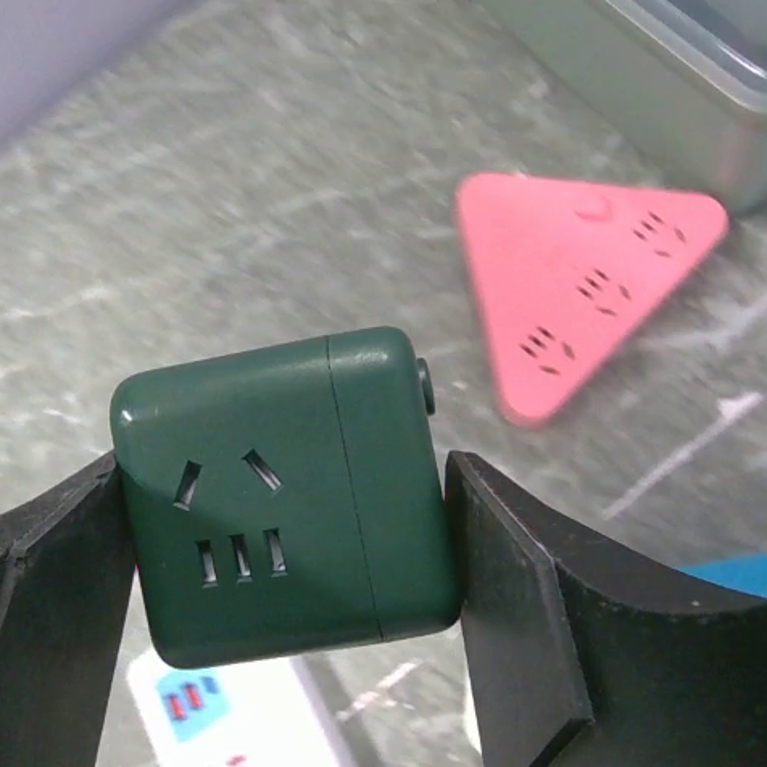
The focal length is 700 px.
**Question:** If a strip of tape covers one side edge of the picture far enough to hide the pink adapter but not the dark green plug, which edge is it on: right or left?
**Answer:** right

**Question:** Hauling the dark green plug over to the pink adapter, which side of the dark green plug is the trailing side, right or left?
**Answer:** left

**Question:** If you slide a sheet of paper down over the printed photo from its top edge, which of the dark green plug or the white power strip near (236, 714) gets hidden first?
**Answer:** the dark green plug

**Question:** If this photo were rotated 180 degrees, would the white power strip end up right of centre?
**Answer:** yes

